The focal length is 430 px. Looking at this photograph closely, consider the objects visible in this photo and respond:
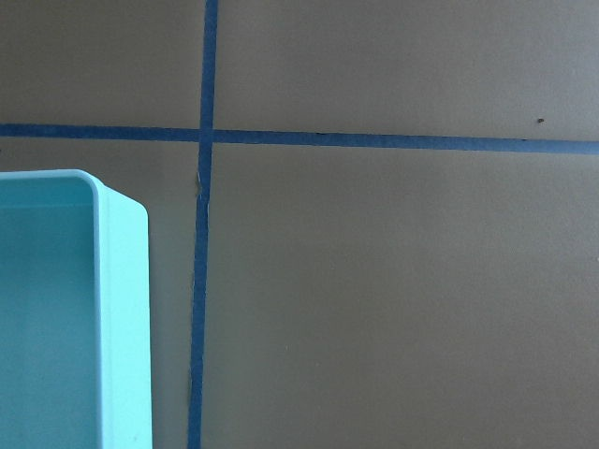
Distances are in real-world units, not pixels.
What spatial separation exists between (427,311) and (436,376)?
0.051 meters

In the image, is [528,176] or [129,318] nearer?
[129,318]

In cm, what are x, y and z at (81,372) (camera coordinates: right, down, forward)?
(-16.5, 11.3, 32.5)

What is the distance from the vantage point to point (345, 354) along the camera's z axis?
33.6 cm

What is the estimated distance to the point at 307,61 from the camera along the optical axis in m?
0.344

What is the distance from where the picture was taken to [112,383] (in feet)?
0.810

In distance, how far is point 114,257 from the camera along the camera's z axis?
10.09 inches

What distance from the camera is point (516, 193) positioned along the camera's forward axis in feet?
1.125

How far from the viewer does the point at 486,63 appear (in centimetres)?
34.6

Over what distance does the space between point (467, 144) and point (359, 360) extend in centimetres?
19.0

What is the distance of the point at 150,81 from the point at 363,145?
0.576 ft

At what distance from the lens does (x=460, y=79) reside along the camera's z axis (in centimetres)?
34.5

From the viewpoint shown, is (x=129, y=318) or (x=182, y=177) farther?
(x=182, y=177)

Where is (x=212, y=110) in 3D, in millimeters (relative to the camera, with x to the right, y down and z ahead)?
(-69, -88, 341)

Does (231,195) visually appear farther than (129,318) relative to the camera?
Yes

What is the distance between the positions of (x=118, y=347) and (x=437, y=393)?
0.775 ft

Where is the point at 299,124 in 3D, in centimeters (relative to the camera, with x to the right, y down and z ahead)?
(-0.1, -7.8, 34.2)

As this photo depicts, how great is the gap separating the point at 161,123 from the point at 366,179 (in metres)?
0.167

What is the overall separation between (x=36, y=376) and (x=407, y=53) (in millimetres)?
380

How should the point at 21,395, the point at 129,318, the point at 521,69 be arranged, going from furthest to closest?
the point at 521,69, the point at 21,395, the point at 129,318

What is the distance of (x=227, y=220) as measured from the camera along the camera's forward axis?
338mm

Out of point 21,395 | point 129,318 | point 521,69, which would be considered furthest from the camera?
point 521,69

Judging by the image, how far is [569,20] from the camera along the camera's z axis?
34.8 cm
